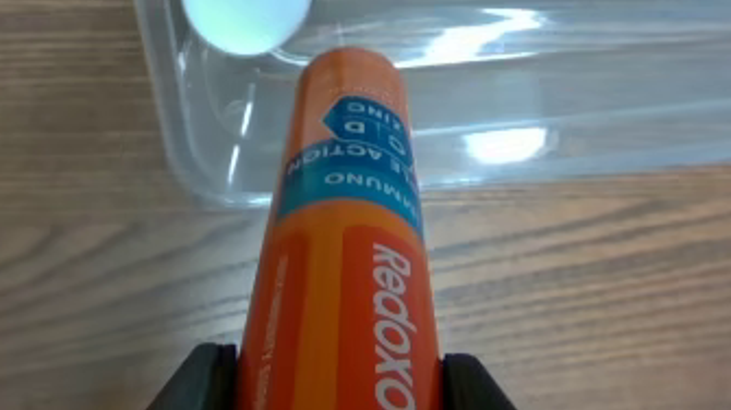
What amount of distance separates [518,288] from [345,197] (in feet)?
0.77

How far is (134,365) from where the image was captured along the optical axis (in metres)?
0.33

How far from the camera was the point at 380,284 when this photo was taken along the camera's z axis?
0.10 metres

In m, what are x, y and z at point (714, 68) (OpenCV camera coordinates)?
(0.144, -0.057, 0.295)

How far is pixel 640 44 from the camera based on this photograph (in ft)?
0.94

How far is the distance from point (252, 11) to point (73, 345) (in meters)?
0.22

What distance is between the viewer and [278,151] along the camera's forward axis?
0.953 ft

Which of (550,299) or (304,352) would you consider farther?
(550,299)

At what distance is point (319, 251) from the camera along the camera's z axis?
0.330 ft

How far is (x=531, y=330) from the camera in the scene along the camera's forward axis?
339 millimetres

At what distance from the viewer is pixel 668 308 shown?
1.119 feet

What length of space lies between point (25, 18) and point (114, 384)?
0.17 metres

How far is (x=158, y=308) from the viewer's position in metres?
0.32

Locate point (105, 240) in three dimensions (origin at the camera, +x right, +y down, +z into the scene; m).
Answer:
(-0.111, 0.015, 0.300)

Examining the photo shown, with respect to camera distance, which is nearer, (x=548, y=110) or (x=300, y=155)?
(x=300, y=155)

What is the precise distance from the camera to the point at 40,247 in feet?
0.98

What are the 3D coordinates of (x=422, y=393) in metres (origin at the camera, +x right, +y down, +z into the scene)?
(0.006, 0.022, 0.085)

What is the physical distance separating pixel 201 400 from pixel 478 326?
0.27 meters

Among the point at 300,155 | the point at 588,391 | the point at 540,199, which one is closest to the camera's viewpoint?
the point at 300,155

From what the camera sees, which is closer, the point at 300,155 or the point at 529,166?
the point at 300,155

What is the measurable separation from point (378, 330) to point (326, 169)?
3.7 cm

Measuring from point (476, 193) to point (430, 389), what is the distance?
22.5cm

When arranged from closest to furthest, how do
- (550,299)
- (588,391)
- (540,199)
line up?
(540,199) < (550,299) < (588,391)
